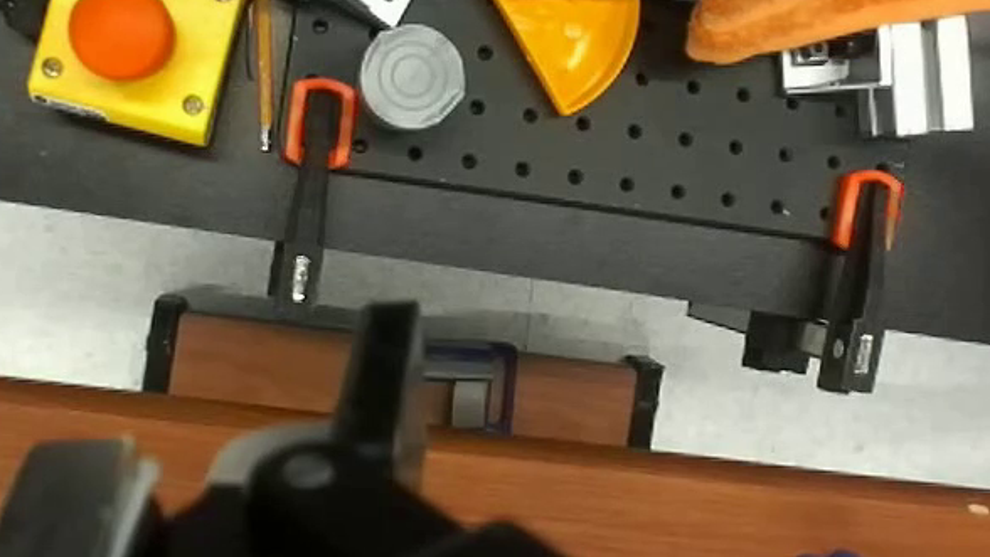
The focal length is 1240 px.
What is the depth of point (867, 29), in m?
0.657
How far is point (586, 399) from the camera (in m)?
1.227
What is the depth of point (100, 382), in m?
1.290
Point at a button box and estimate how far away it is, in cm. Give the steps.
Position in the image: (140, 41)
Endpoints: (47, 8), (228, 56)
Size in pixels = sqrt((228 - 47)^2 + (56 - 8)^2) = 187 px
Actual size: about 8.3 cm
Depth = focal length * actual size / size in pixels = 1240 * 8.3 / 187 = 55.0 cm
